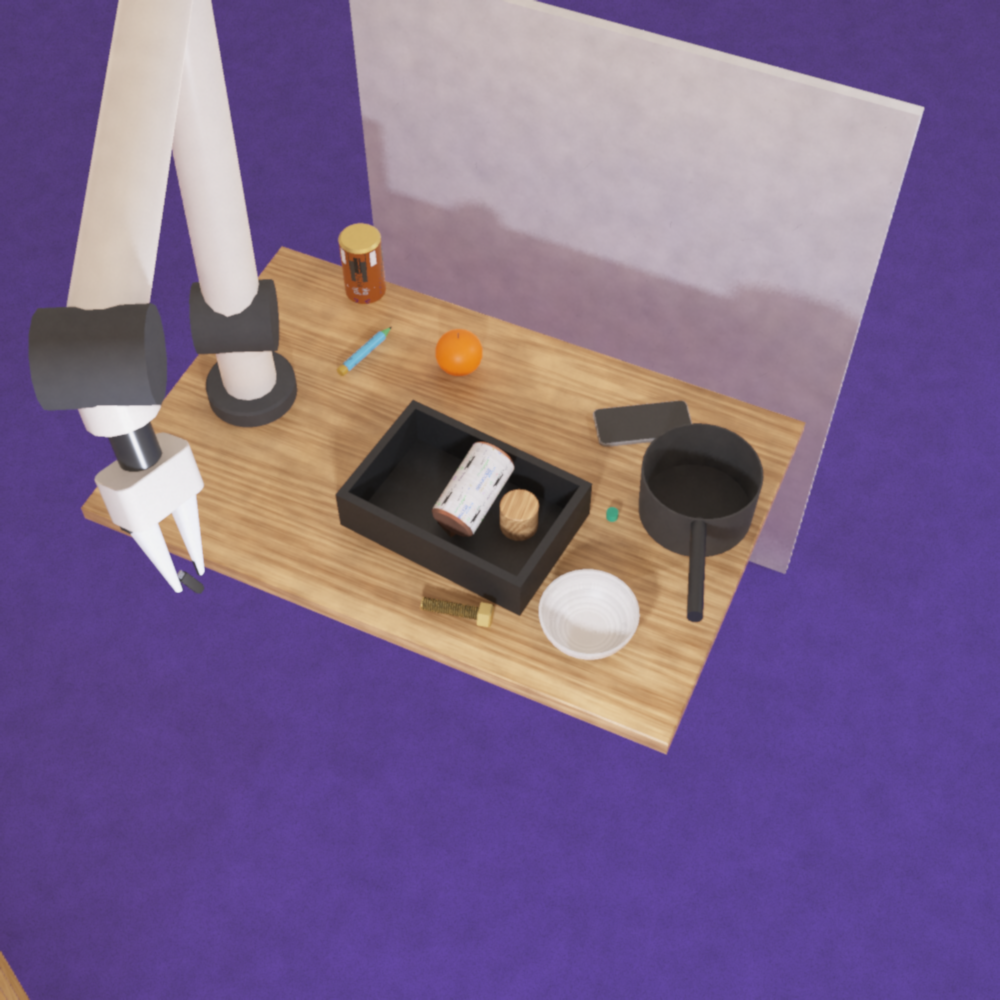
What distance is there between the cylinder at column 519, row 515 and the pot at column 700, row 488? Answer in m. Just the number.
0.3
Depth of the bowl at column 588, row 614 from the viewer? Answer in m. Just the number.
1.9
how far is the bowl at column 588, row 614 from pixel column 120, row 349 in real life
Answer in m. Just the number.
0.8
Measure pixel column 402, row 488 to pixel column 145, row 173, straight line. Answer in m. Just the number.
0.7
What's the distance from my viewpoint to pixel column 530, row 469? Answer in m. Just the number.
2.0
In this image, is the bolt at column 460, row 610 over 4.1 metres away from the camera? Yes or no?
No
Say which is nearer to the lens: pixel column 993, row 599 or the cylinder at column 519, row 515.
cylinder at column 519, row 515
